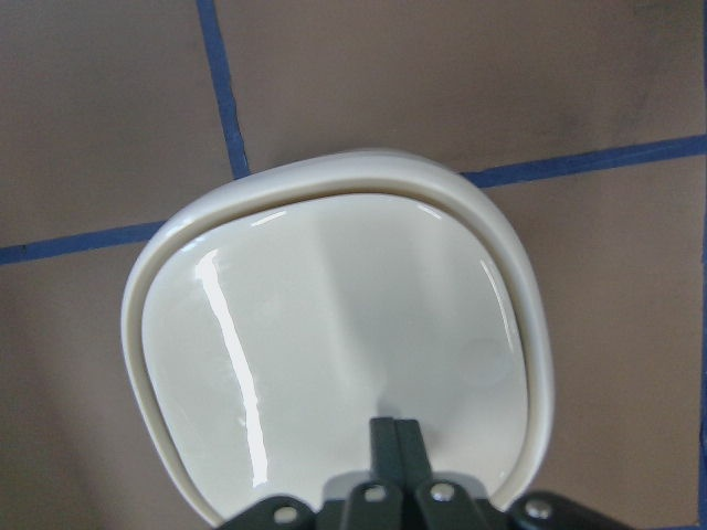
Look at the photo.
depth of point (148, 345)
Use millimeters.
It's 152 mm away.
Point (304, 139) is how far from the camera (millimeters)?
268 mm from the camera.
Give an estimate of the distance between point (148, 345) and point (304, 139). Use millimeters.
Estimated: 150 mm.
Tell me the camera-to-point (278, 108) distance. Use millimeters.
264 mm or so.
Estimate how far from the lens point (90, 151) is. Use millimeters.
I'd say 277 mm.
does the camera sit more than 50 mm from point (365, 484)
yes
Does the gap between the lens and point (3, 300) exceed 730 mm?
no
